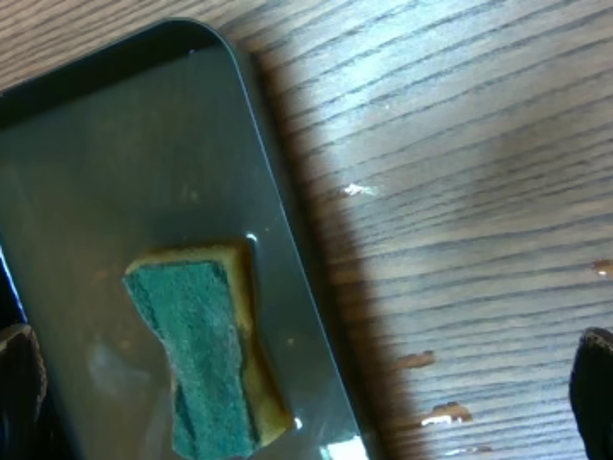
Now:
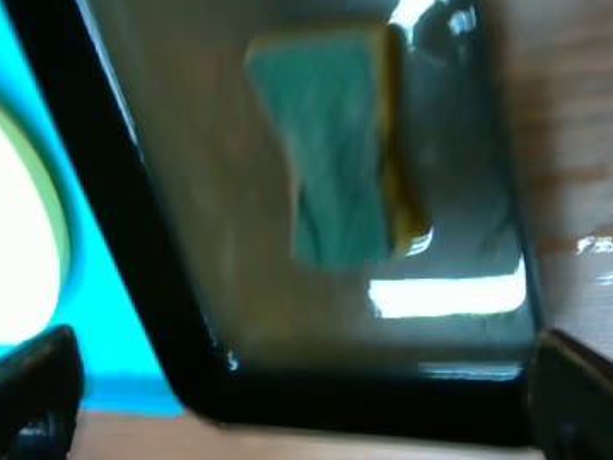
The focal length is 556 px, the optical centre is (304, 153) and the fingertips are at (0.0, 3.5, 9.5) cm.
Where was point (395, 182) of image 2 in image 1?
[260, 377]
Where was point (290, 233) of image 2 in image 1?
[171, 430]
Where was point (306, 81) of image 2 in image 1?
[175, 291]
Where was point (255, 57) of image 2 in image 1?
[133, 272]
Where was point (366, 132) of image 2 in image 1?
[228, 335]
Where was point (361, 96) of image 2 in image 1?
[222, 303]
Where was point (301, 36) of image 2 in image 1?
[170, 255]
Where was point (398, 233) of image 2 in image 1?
[263, 425]
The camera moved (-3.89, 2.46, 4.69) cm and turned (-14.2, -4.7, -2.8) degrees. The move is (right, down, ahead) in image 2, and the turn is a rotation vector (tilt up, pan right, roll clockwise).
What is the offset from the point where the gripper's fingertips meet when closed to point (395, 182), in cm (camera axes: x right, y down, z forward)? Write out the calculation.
In image 1: (260, 377)
Lens distortion: small
With the camera's turn undone = (260, 377) rotated by (14.2, 4.7, 2.8) degrees = (300, 227)
Disparity in x = 300 - 395 = -95 px
Pixels from centre = 300 - 304 = -4 px
Depth = (focal length × move right - pixels from centre × move ahead) / disparity = (556 × (-3.89) - (-4) × 4.69) / (-95) = (-2162.84 - (-18.76)) / (-95) = -2144.08 / (-95) = 22.6 cm
Right of the camera = (x - centre x) × depth / focal length = (395 - 304) × 22.6 / 556 = 3.7 cm
Down from the camera = (y - centre y) × depth / focal length = (182 - 153) × 22.6 / 556 = 1.2 cm
Offset = (right, down, depth) - fingertips = (3.7, 1.2, 22.6) - (0.0, 3.5, 9.5) = (3.7, -2.3, 13.1) cm
Would the fingertips close on that exact spot? no
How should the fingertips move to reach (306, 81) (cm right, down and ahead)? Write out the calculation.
In image 1: (175, 291)
Lens distortion: small
With the camera's turn undone = (175, 291) rotated by (14.2, 4.7, 2.8) degrees = (222, 144)
Disparity in x = 222 - 306 = -84 px
Pixels from centre = 222 - 304 = -82 px
Depth = (focal length × move right - pixels from centre × move ahead) / disparity = (556 × (-3.89) - (-82) × 4.69) / (-84) = (-2162.84 - (-384.58)) / (-84) = -1778.26 / (-84) = 21.2 cm
Right of the camera = (x - centre x) × depth / focal length = (306 - 304) × 21.2 / 556 = 0.1 cm
Down from the camera = (y - centre y) × depth / focal length = (81 - 153) × 21.2 / 556 = -2.7 cm
Offset = (right, down, depth) - fingertips = (0.1, -2.7, 21.2) - (0.0, 3.5, 9.5) = (0.1, -6.2, 11.7) cm
Would the fingertips close on that exact spot? no
